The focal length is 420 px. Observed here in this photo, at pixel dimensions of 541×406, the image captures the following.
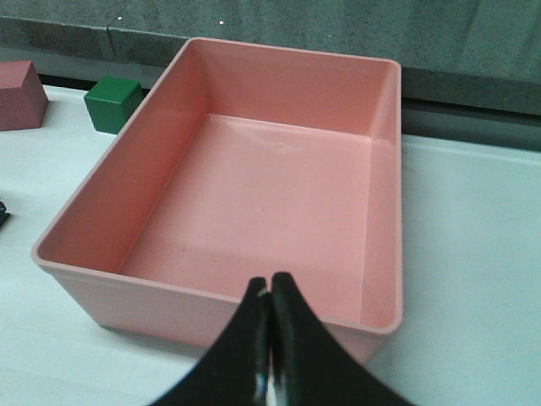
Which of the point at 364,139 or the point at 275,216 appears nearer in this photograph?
the point at 275,216

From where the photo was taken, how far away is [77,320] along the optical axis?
34.6 cm

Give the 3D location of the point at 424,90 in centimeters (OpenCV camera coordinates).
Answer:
(17.8, -11.6, 47.5)

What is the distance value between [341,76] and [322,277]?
23.0 cm

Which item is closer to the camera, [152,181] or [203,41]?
[152,181]

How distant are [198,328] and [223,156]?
23.7cm

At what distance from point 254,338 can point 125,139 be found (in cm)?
31.5

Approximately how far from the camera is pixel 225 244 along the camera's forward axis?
401 mm

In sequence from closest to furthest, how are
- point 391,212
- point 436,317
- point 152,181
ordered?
1. point 391,212
2. point 436,317
3. point 152,181

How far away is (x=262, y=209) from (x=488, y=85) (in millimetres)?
280

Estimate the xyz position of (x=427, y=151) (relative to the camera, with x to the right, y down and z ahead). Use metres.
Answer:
(0.194, -0.050, 0.508)

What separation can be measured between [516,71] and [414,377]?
34.5cm

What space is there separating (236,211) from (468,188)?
0.260 meters

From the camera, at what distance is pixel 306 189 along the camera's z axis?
1.494 ft

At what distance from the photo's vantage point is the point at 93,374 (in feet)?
1.041

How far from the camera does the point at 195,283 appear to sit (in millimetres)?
370

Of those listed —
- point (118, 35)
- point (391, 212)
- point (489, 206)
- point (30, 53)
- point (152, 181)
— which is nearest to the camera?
point (391, 212)

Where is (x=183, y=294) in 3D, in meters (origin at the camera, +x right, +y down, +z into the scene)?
(-0.052, 0.063, 0.258)

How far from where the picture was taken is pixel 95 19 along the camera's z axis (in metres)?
0.513

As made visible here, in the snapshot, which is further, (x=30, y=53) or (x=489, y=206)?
(x=30, y=53)

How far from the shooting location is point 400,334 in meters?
0.347

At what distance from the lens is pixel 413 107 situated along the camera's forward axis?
513 millimetres

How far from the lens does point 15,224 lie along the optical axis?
0.415 metres
